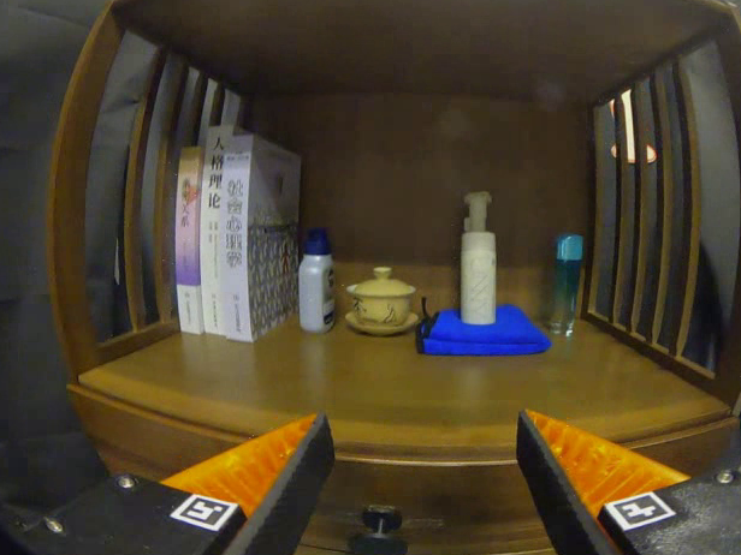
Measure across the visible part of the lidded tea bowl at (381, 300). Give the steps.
True span ≈ 7.1 cm
Edges: (350, 304), (413, 298)
Apparent span = √((413 − 350)² + (304 − 298)²) = 63 px
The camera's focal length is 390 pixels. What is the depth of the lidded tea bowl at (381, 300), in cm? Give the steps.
Depth = focal length × true span / apparent span = 390 × 7.1 / 63 = 44.0 cm
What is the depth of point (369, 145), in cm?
54.5
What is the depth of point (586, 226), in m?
0.555
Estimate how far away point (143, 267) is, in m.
0.336
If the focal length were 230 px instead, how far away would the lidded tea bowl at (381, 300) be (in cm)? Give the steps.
Depth = focal length × true span / apparent span = 230 × 7.1 / 63 = 25.9 cm
